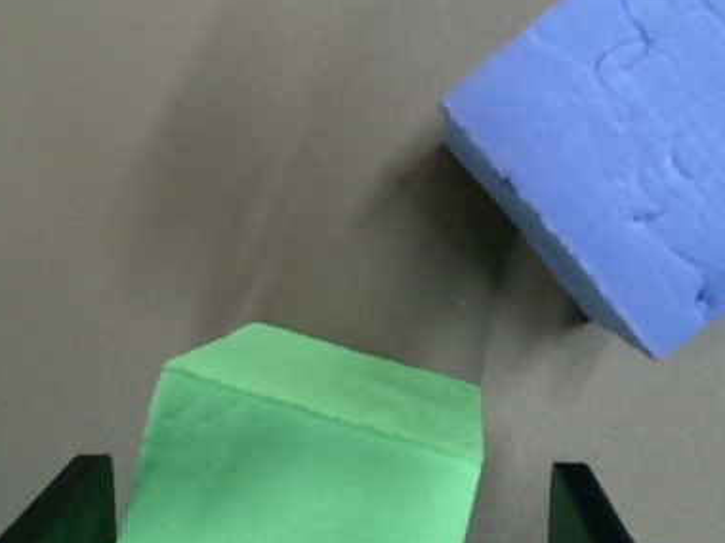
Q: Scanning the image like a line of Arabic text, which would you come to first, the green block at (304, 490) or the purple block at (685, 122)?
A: The purple block.
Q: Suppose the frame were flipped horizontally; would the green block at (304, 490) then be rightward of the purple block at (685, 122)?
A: Yes.
